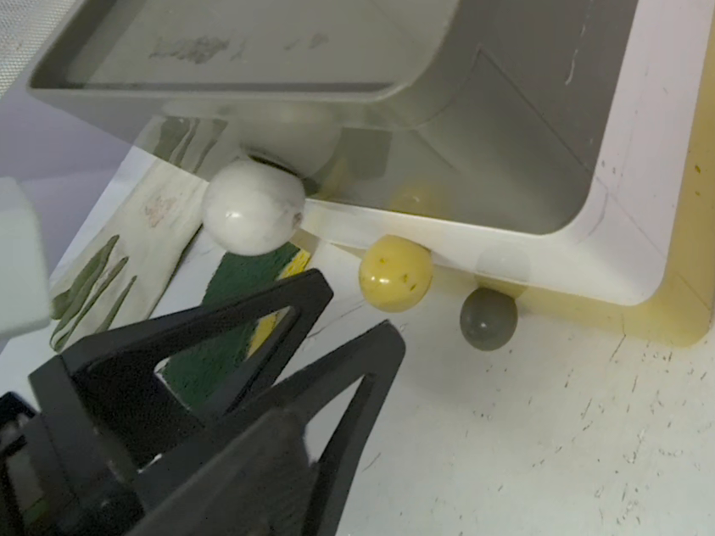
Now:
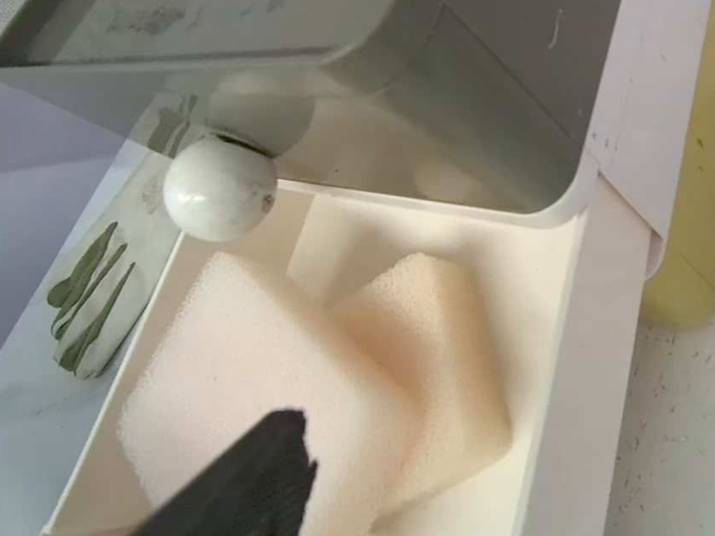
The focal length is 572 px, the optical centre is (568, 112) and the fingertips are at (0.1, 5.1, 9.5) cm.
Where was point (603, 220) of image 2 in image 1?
[610, 242]
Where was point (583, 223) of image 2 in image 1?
[591, 244]
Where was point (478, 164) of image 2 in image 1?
[500, 189]
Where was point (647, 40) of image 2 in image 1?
[651, 73]
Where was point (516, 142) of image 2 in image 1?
[536, 170]
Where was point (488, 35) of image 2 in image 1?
[514, 74]
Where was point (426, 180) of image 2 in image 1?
[448, 202]
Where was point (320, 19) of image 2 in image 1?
[359, 55]
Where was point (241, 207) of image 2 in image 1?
[274, 224]
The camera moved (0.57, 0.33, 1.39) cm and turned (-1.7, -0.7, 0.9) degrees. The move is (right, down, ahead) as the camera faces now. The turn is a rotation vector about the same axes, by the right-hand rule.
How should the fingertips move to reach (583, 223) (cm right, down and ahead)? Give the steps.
Same point in image 1: (591, 244)
Lens distortion: small
With the camera's turn undone = (591, 244) rotated by (1.7, 0.7, -0.9) degrees = (600, 226)
Disparity in x = 600 − 583 = 17 px
Pixels from centre = 600 − 568 = 32 px
Depth = (focal length × move right − pixels from centre × move ahead) ÷ disparity = (572 × 0.57 − 32 × 1.39) ÷ 17 = (326.04 − 44.48) ÷ 17 = 281.56 ÷ 17 = 16.6 cm
Right of the camera ≈ 0.4 cm
Down from the camera ≈ 3.0 cm
Offset = (right, down, depth) − fingertips = (0.4, 3.0, 16.6) − (0.1, 5.1, 9.5) = (0.3, -2.1, 7.1) cm
Between the fingers? no
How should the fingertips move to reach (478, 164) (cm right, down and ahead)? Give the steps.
Same point in image 1: (500, 189)
Lens distortion: small
With the camera's turn undone = (500, 189) rotated by (1.7, 0.7, -0.9) degrees = (508, 173)
Disparity in x = 508 − 478 = 30 px
Pixels from centre = 508 − 568 = -60 px
Depth = (focal length × move right − pixels from centre × move ahead) ÷ disparity = (572 × 0.57 − (-60) × 1.39) ÷ 30 = (326.04 − (-83.4)) ÷ 30 = 409.44 ÷ 30 = 13.6 cm
Right of the camera = (x − centre x) × depth ÷ focal length = (478 − 568) × 13.6 ÷ 572 = -2.1 cm
Down from the camera = (y − centre y) × depth ÷ focal length = (164 − 112) × 13.6 ÷ 572 = 1.2 cm
Offset = (right, down, depth) − fingertips = (-2.1, 1.2, 13.6) − (0.1, 5.1, 9.5) = (-2.2, -3.9, 4.1) cm
Between the fingers? no
